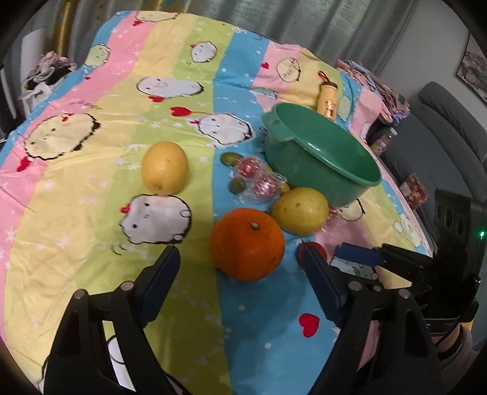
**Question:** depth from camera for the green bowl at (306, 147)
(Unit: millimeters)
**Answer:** It's about 191 mm away.

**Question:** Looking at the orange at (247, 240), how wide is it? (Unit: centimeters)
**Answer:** I'd say 6.0 cm.

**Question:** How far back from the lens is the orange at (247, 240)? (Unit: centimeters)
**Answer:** Close to 13.4 cm.

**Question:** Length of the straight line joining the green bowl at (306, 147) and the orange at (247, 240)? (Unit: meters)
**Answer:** I'd say 0.123 m.

